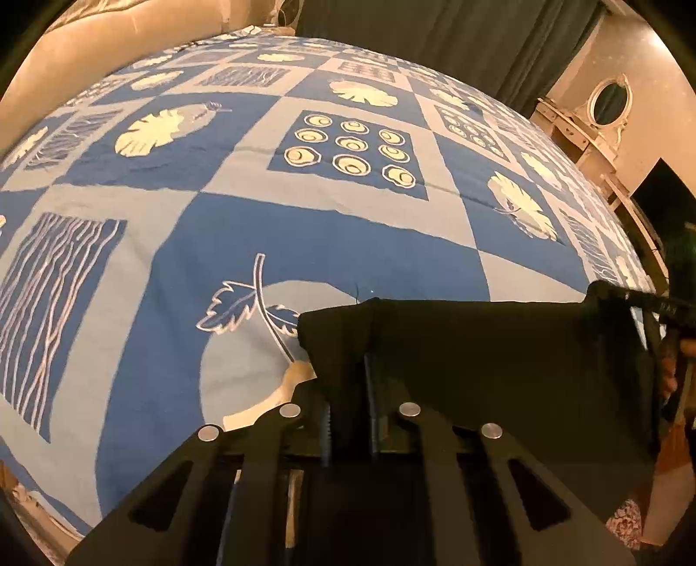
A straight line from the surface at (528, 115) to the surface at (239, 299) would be 3496 millimeters long.
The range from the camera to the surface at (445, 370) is 125 millimeters.
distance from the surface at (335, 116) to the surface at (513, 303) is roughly 297 millimeters
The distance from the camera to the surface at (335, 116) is 289 millimeters.
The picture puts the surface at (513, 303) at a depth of 170 millimeters.
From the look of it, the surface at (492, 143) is 419 millimeters from the camera.
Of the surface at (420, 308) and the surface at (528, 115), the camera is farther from the surface at (528, 115).
